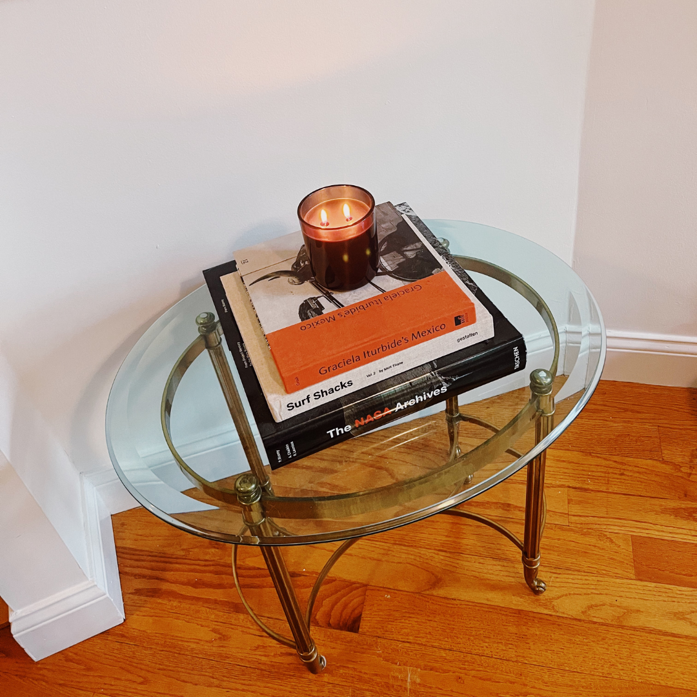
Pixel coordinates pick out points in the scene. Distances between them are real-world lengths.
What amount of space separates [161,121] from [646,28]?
0.68 metres

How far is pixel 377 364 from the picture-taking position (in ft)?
2.15

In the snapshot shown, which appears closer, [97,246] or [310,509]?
[310,509]

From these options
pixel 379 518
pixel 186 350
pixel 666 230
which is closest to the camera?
pixel 379 518

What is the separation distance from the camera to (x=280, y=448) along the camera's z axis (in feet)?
2.09

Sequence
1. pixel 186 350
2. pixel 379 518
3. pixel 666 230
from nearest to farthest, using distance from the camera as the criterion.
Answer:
pixel 379 518 < pixel 186 350 < pixel 666 230

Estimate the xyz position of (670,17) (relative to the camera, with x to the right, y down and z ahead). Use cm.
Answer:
(44, -46, 88)

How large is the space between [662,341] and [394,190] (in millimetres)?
630

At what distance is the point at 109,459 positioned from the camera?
3.71 feet

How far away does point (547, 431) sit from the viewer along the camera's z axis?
725 mm

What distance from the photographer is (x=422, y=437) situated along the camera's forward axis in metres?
0.75

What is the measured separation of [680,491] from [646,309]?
0.33 metres

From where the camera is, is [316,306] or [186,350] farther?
[186,350]

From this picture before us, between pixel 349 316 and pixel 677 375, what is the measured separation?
2.85 feet

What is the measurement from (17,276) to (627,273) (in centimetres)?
100

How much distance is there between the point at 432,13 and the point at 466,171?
0.78 feet

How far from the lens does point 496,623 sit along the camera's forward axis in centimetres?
98

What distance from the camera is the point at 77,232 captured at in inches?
34.0

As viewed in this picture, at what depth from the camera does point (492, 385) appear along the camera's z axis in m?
0.75

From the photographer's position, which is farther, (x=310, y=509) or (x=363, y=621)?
(x=363, y=621)

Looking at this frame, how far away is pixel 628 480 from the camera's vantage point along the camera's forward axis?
1.13m

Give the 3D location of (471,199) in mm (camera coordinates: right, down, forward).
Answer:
(196, -237, 1015)

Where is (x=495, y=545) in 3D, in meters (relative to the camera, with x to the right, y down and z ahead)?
(0.25, 0.33, 1.08)
